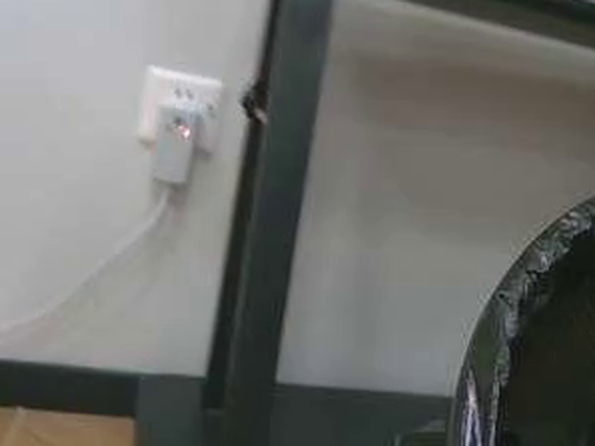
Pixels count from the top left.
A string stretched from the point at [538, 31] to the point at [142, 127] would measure 45.6cm.
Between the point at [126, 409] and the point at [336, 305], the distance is 29.4cm.
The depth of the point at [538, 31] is 83.1cm.
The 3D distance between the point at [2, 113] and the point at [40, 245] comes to 15.4cm.
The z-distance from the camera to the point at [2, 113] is 92.9cm.
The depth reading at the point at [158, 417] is 86.3cm.
